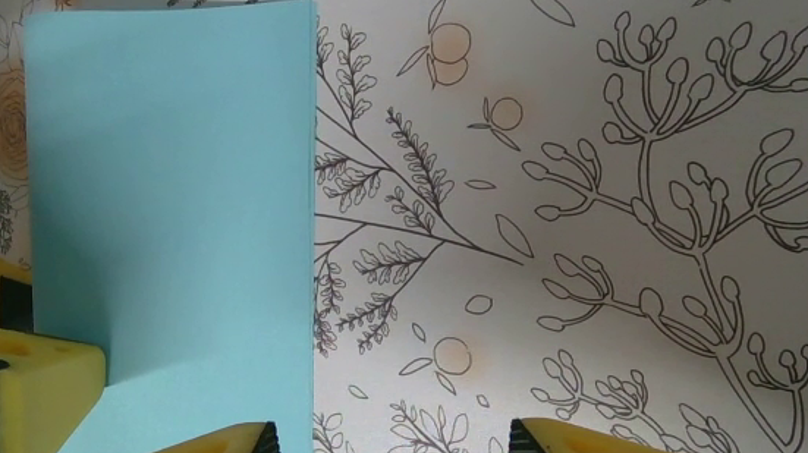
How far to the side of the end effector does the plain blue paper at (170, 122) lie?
Left 5.9 cm.
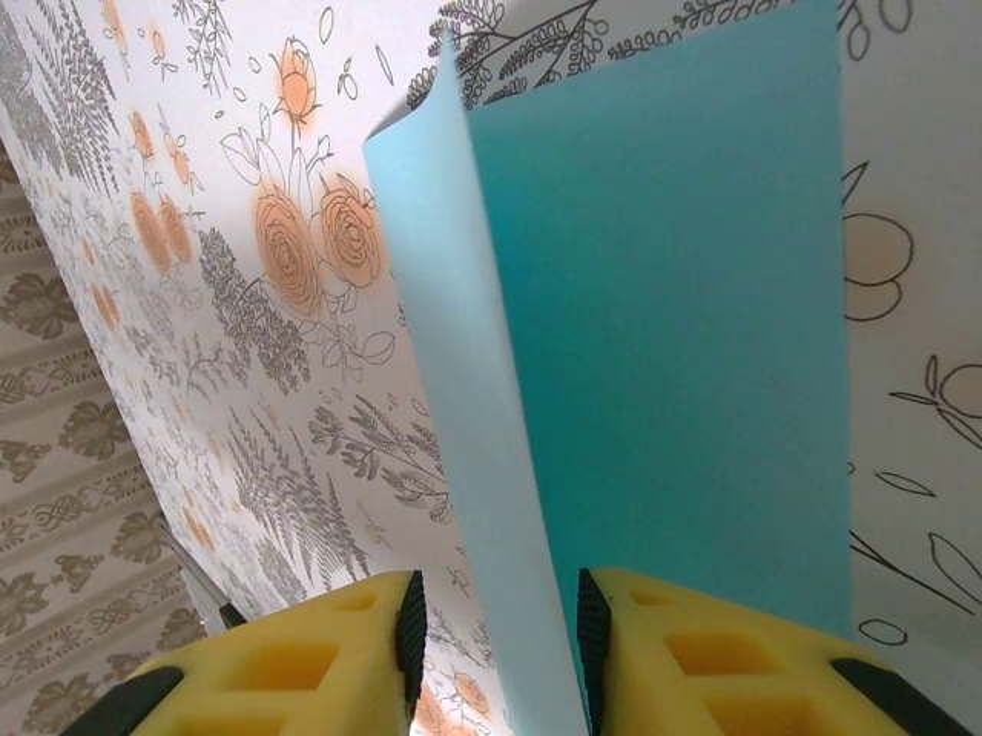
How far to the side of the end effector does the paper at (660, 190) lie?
Right 2.3 cm.
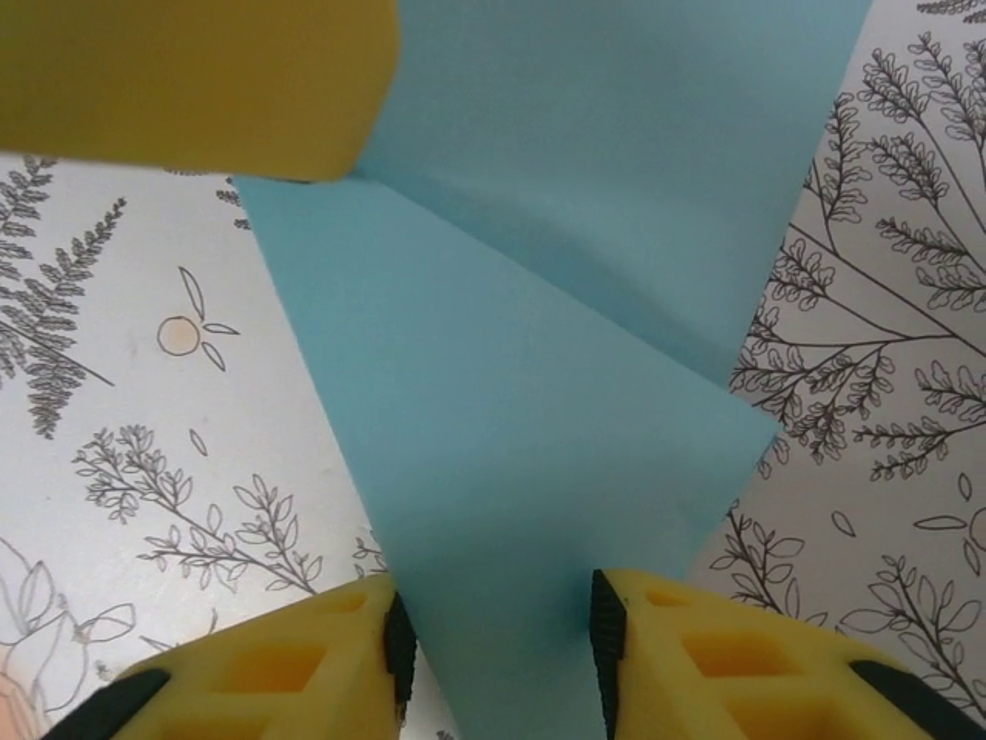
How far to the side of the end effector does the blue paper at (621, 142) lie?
Right 2.4 cm.
